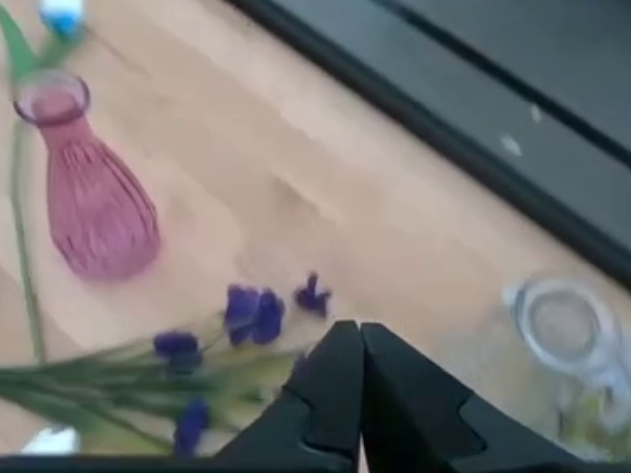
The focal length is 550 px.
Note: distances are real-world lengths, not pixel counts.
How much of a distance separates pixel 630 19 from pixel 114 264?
2263 mm

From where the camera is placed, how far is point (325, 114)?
47.3 cm

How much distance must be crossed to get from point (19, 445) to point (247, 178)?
0.782 feet

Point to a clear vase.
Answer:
(557,318)

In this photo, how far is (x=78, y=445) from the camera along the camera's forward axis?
1.018 ft

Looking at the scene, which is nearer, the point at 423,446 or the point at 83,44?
the point at 423,446

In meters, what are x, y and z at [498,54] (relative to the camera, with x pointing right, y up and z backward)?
(0.611, 0.608, -1.839)

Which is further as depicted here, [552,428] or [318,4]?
[318,4]

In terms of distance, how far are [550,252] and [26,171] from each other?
0.416 meters

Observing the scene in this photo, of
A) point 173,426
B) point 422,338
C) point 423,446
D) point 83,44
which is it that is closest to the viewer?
point 423,446

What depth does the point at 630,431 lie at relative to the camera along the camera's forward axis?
1.213 ft

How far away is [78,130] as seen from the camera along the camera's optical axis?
0.906 feet

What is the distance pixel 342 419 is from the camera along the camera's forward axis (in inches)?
2.57

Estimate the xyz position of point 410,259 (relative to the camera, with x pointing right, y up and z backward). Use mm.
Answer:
(72, -18, -419)

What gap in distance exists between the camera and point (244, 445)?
0.058 metres

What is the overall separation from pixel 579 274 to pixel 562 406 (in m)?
0.118

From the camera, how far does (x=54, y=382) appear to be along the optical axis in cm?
33.7

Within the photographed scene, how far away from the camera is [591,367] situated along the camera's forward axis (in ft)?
1.302
